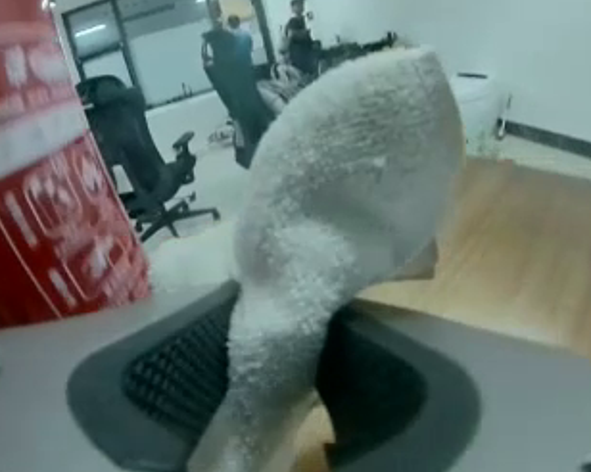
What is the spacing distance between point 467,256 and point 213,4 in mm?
5010

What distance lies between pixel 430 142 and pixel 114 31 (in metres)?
5.321

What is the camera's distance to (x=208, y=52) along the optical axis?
4.132ft

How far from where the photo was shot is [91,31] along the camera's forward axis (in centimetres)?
315.2

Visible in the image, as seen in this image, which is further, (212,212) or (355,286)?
(212,212)

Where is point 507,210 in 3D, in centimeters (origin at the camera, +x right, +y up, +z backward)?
(31.0, 1.9, -38.0)

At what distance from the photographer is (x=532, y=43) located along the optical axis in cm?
137.9

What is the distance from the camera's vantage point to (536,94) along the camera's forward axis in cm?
157.9

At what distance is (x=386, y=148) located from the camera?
66mm

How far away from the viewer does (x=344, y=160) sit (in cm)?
6.8

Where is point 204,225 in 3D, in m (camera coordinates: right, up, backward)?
(-0.631, 0.056, -1.986)

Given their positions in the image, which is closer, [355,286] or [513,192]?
[355,286]

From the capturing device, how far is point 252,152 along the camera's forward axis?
157.0 centimetres

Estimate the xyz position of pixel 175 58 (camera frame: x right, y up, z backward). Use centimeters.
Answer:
(-198.4, 277.8, -382.2)

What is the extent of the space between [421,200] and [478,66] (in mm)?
2689

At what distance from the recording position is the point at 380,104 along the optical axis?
0.063 meters

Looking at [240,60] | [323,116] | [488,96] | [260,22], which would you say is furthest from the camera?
[260,22]

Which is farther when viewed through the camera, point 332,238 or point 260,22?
point 260,22

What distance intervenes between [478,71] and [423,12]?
0.822m

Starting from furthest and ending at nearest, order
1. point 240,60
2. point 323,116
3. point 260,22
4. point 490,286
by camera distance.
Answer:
1. point 260,22
2. point 240,60
3. point 490,286
4. point 323,116

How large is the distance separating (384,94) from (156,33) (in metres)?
5.138

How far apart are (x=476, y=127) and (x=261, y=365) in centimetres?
238.5

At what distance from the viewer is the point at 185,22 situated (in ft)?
11.563
